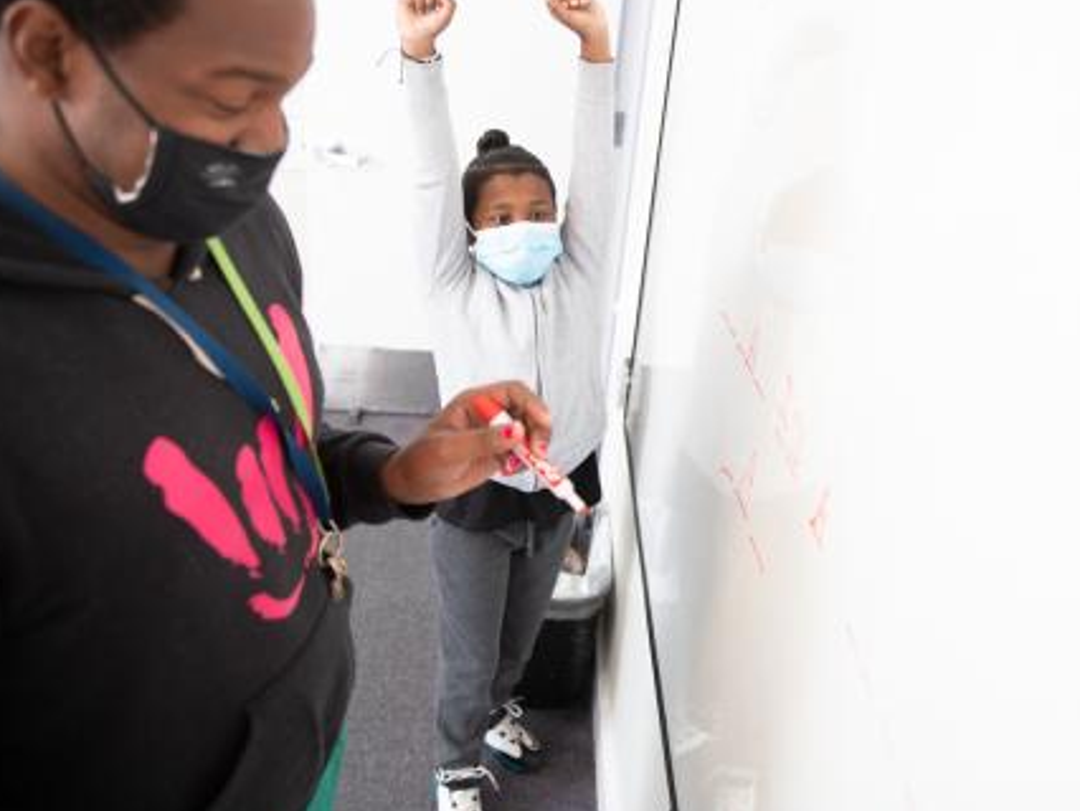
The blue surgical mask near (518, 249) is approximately 0.13 metres in width.
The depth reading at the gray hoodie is 1.51 metres.
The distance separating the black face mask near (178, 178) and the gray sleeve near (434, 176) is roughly 0.65 metres.
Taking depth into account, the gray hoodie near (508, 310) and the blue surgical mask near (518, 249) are 0.09 metres apart.
